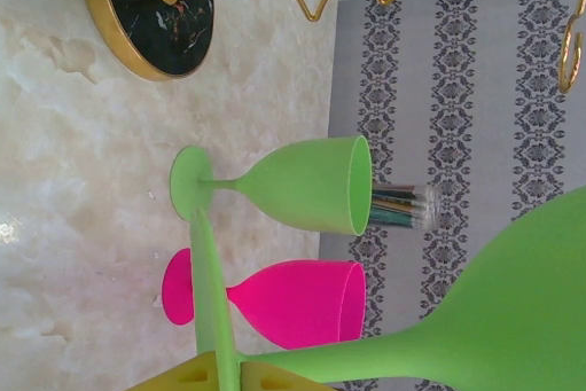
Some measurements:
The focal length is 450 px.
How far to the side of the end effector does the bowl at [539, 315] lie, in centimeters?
My estimate is 6.6 cm right.
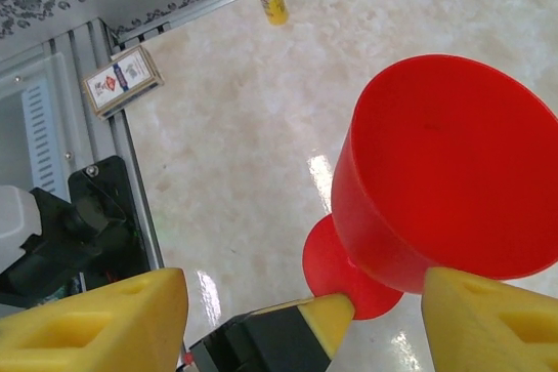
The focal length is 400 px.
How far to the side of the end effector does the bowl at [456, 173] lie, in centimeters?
My estimate is 6.6 cm right.
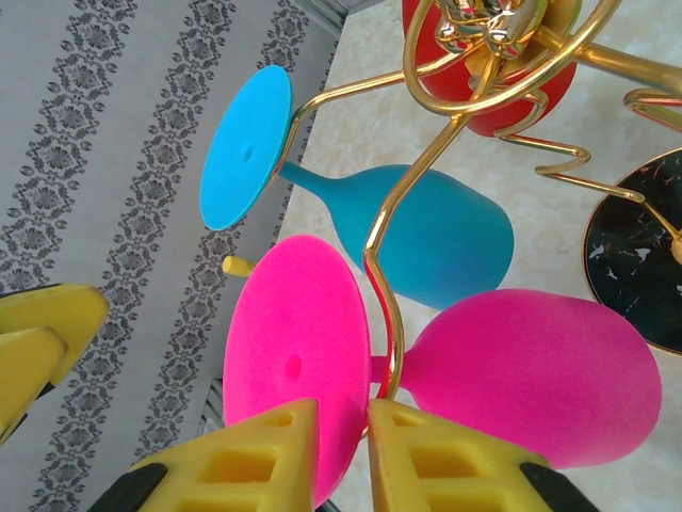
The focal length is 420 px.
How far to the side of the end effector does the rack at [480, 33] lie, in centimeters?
My estimate is 3.8 cm right.
